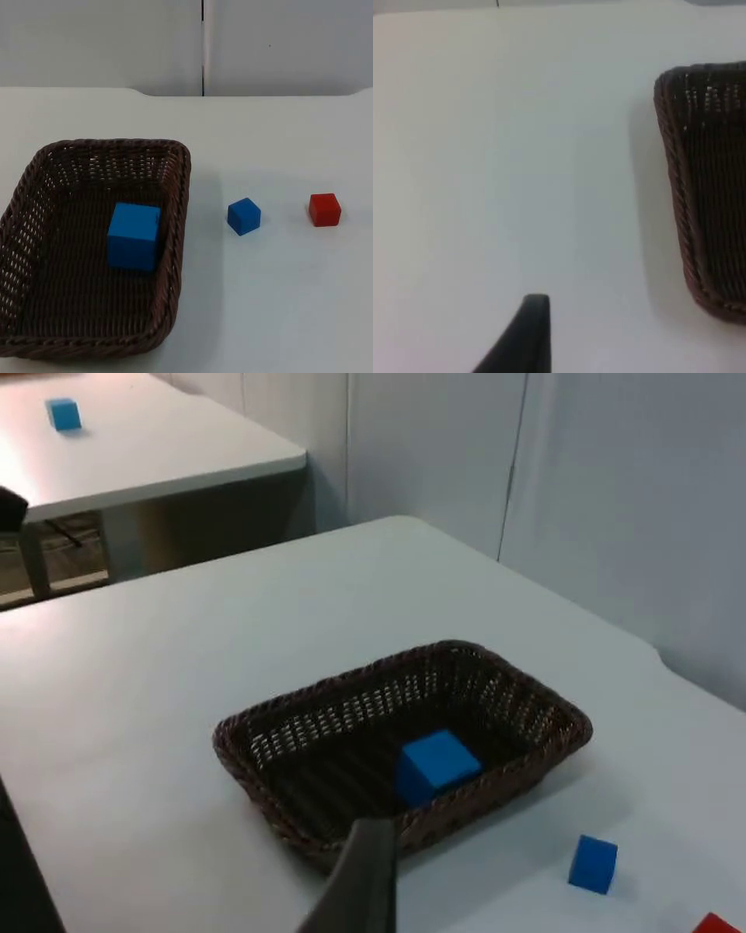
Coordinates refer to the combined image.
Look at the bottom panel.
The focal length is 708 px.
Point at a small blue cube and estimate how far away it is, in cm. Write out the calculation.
Location: (64, 415)
Opposite edges: (49, 418), (78, 412)
Apparent size = √((78 − 49)² + (418 − 412)²) = 30 px
Real size ≈ 5.5 cm
Depth = focal length × real size ÷ apparent size = 708 × 5.5 ÷ 30 = 129.8 cm
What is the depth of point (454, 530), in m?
1.08
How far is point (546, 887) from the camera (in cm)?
55.8
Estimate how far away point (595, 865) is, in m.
0.55
